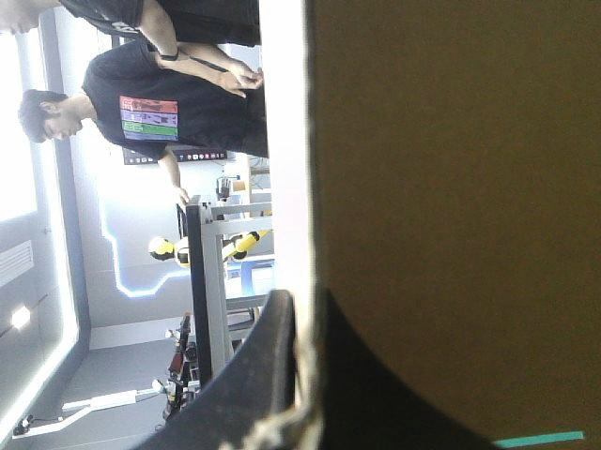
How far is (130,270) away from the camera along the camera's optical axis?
501.4 centimetres

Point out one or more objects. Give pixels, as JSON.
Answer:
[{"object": "box", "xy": [451, 187]}]

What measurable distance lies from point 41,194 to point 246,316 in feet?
7.825

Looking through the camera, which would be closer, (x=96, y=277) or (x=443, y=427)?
(x=443, y=427)

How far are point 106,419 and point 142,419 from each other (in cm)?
28.7

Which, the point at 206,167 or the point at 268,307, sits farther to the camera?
the point at 206,167

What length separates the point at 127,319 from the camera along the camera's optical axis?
201.57 inches

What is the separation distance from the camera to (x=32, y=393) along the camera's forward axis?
4.002 meters

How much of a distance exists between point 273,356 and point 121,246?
5.244 m

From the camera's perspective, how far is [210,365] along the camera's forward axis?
2.066 meters

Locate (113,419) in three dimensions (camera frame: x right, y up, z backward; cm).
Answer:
(-143.1, -170.2, -366.0)

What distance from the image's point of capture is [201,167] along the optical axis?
15.144 ft

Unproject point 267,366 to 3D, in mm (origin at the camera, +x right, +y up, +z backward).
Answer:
(-5, -29, -81)

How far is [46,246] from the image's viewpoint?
4.459m

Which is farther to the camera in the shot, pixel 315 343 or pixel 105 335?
pixel 105 335

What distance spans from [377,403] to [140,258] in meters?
5.248

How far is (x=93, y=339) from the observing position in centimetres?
495.2

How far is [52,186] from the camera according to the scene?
4547 mm
